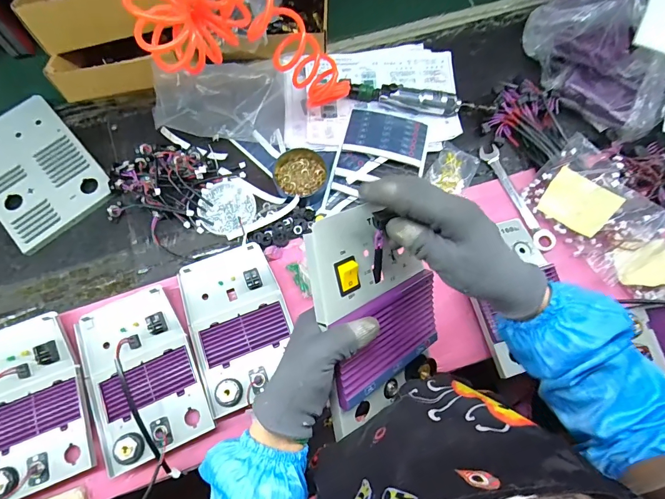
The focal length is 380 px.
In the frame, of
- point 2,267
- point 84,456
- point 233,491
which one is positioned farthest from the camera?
point 2,267

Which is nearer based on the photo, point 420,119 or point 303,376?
point 303,376

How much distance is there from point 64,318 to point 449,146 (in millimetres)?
712

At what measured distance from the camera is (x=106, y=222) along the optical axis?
657 mm

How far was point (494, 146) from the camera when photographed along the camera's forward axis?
2.337ft

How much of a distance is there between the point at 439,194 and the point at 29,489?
0.65 metres

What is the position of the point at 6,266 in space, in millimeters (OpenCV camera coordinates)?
(-549, 29, 635)

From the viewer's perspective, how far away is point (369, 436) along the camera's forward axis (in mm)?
324

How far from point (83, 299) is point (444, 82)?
0.77 meters

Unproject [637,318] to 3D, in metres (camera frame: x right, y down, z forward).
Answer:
(0.486, 0.110, 0.599)

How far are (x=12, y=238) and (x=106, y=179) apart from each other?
17.8cm

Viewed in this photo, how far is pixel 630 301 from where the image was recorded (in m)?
0.62

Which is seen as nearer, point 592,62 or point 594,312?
point 594,312

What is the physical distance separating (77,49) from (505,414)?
840mm

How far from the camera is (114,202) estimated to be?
0.66 meters

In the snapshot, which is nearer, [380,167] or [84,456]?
[84,456]

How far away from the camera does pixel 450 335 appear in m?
0.59

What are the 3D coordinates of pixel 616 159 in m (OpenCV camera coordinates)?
(0.473, -0.149, 0.628)

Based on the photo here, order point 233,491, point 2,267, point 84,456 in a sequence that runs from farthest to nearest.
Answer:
point 2,267
point 84,456
point 233,491

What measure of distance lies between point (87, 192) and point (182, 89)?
0.846 ft

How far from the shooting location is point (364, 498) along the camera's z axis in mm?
250

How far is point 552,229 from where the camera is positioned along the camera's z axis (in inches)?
25.90

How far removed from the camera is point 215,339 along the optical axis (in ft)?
1.94
